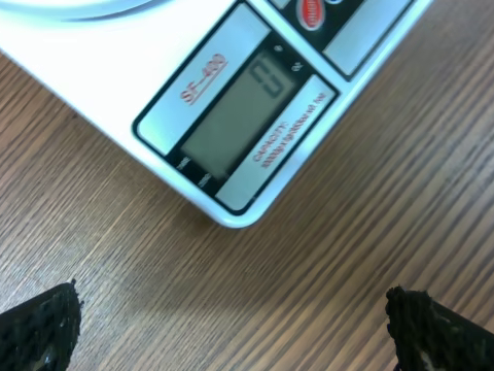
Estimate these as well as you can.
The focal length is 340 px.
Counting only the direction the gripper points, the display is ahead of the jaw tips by 2.3 inches.
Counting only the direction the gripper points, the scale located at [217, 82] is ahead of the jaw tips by 2.5 inches.
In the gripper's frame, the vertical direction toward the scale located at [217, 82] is up.
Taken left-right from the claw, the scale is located 0.4 inches left.
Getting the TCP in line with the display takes 0.1 inches left and 1.4 inches up.
